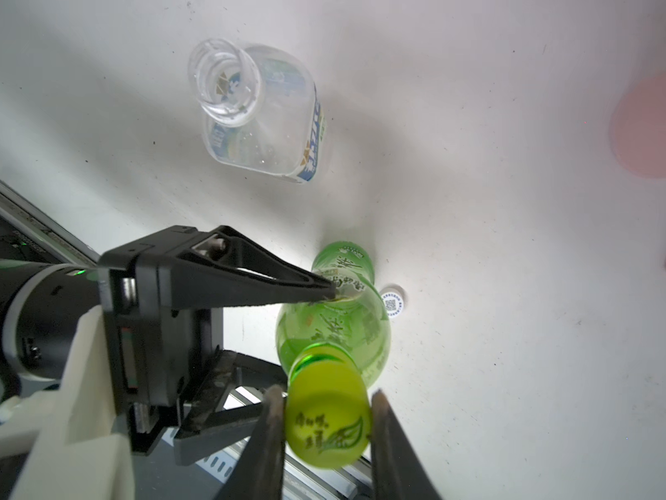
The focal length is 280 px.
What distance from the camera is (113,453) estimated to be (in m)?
0.075

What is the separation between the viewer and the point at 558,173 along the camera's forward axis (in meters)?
0.292

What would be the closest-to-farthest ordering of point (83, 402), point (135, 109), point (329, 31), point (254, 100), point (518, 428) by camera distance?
1. point (83, 402)
2. point (254, 100)
3. point (329, 31)
4. point (135, 109)
5. point (518, 428)

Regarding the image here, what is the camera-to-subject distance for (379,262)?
0.319 metres

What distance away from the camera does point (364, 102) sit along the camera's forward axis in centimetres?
29.5

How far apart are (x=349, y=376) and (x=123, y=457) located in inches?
2.77

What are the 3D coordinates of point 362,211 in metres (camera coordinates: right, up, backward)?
(0.033, 0.040, -0.312)

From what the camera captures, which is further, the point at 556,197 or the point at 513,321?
the point at 513,321

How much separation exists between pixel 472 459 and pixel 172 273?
0.400 m

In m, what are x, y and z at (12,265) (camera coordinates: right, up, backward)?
(-0.171, -0.008, -0.144)

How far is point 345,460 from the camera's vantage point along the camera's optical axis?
3.48 inches

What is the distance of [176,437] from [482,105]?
0.354 meters

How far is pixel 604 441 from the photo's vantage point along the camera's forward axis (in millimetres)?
330

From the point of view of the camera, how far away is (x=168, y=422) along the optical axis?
14.7 cm

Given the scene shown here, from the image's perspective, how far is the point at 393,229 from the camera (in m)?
0.312

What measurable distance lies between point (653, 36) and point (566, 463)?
426 mm

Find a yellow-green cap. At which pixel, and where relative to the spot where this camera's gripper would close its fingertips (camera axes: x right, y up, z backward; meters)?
[326, 426], offset (0.000, 0.000, 0.010)

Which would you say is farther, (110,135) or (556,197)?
(110,135)
